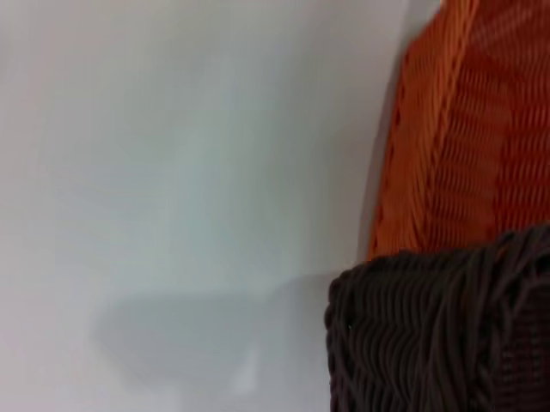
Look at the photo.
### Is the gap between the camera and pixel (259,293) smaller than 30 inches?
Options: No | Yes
Yes

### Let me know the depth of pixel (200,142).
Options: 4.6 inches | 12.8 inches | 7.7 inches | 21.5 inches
12.8 inches

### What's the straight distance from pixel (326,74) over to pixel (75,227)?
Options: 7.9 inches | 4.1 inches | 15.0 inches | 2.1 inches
7.9 inches

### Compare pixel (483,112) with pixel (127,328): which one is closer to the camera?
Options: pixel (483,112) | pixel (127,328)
pixel (127,328)

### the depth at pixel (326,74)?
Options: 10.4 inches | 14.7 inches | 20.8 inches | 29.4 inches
14.7 inches

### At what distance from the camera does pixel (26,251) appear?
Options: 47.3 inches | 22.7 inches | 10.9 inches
10.9 inches

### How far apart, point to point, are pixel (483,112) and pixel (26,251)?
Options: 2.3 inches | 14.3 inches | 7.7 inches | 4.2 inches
14.3 inches

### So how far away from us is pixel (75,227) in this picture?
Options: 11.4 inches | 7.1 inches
11.4 inches

